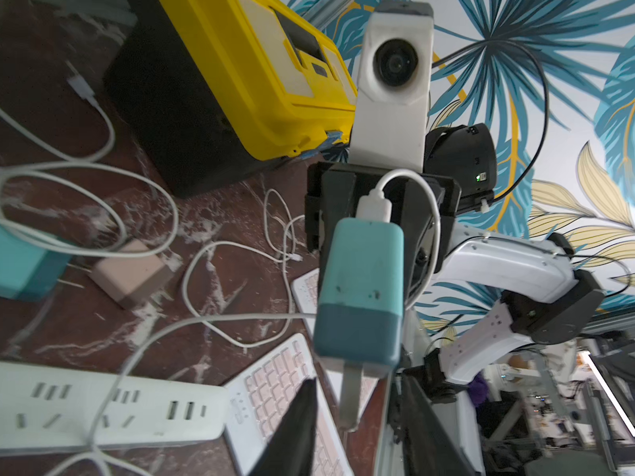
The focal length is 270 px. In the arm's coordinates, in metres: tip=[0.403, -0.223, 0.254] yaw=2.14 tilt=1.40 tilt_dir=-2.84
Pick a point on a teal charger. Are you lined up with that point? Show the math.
Teal charger: at (359, 314)
Where the gripper would land if lowered vertically: (89, 453)
Error right in the picture ~ -0.023 m, ignoring height (the point only appears right of the landing spot because of the viewpoint)
Error up in the picture ~ 0.011 m
Picture right, in the arm's axes = (cos(yaw), sin(yaw)) = (cos(2.14), sin(2.14)) = (-0.539, 0.842)
Picture up, in the arm's axes = (-sin(yaw), cos(yaw)) = (-0.842, -0.539)
Move = error right * picture right + error up * picture up = -0.023 * (-0.539, 0.842) + 0.011 * (-0.842, -0.539) = (0.003, -0.025) m
Goal = tip + move = (0.403, -0.223) + (0.003, -0.025) = (0.406, -0.248) m
Length of the move = sqrt(0.003**2 + (-0.025)**2) = 0.025 m
Lined up (within 0.02 m)? 0.025 >= 0.02, so no
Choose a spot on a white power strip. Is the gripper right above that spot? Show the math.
White power strip: at (66, 397)
Where the gripper would land if lowered vertically: (89, 453)
Error right in the picture ~ -0.031 m
Error up in the picture ~ 0.024 m
Picture right, in the arm's axes = (cos(yaw), sin(yaw)) = (cos(2.14), sin(2.14)) = (-0.539, 0.842)
Picture up, in the arm's axes = (-sin(yaw), cos(yaw)) = (-0.842, -0.539)
Move = error right * picture right + error up * picture up = -0.031 * (-0.539, 0.842) + 0.024 * (-0.842, -0.539) = (-0.003, -0.039) m
Goal = tip + move = (0.403, -0.223) + (-0.003, -0.039) = (0.400, -0.262) m
Length of the move = sqrt((-0.003)**2 + (-0.039)**2) = 0.039 m
Lined up (within 0.02 m)? 0.039 >= 0.02, so no
